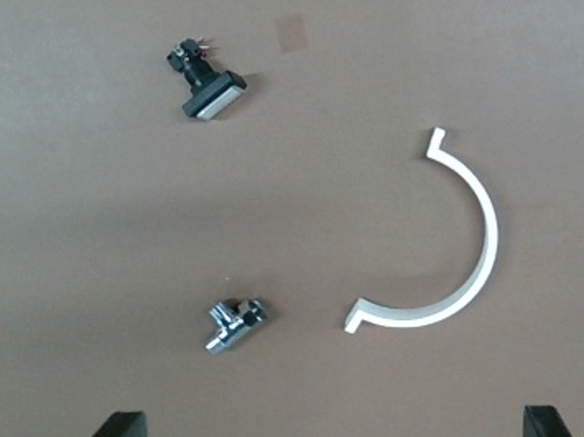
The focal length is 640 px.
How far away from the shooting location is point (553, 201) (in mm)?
527

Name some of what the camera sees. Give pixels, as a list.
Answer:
- white half-ring (491,240)

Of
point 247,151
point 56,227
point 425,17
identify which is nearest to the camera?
point 425,17

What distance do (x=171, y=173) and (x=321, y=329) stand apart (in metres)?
0.192

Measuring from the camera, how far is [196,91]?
21.24 inches

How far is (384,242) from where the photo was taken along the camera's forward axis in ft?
1.829

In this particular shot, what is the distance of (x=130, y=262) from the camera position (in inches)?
23.54

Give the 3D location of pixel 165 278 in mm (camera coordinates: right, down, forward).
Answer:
(-111, 53, 596)

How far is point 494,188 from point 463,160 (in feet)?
0.120

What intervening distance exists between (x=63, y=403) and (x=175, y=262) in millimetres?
177

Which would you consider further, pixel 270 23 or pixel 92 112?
pixel 92 112

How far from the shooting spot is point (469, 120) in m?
0.526

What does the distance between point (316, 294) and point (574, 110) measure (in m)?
0.276

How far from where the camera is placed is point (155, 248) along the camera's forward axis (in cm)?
59.2

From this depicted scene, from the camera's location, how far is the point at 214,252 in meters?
0.584

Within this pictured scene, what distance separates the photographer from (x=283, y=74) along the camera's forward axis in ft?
1.786

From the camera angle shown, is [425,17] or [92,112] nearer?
[425,17]

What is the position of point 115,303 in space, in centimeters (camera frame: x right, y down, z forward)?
(-15.7, 7.6, 60.8)
